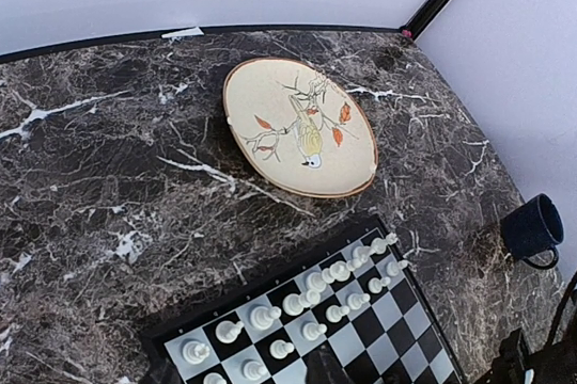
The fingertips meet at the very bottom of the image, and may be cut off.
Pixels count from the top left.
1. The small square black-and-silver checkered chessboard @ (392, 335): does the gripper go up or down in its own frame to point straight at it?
Down.
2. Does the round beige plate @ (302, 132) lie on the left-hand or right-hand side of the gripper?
Right.
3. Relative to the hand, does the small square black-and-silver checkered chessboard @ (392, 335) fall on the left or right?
Right.
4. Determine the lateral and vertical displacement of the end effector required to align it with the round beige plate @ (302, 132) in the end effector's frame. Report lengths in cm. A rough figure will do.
Right 7 cm, down 3 cm.
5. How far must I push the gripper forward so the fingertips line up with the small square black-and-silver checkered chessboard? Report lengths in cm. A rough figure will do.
17 cm.
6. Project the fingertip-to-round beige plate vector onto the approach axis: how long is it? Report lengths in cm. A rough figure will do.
34 cm.
